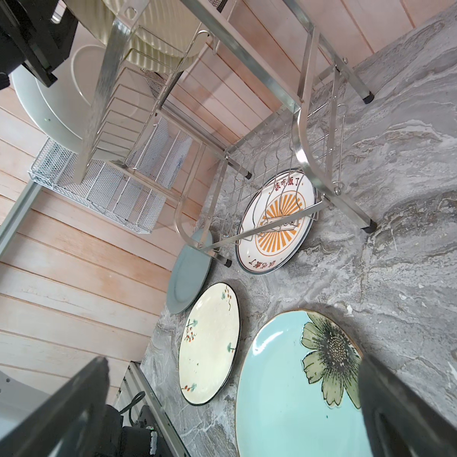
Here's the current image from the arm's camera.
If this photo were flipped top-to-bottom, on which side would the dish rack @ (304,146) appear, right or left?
Right.
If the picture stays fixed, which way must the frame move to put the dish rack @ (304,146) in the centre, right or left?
Right.
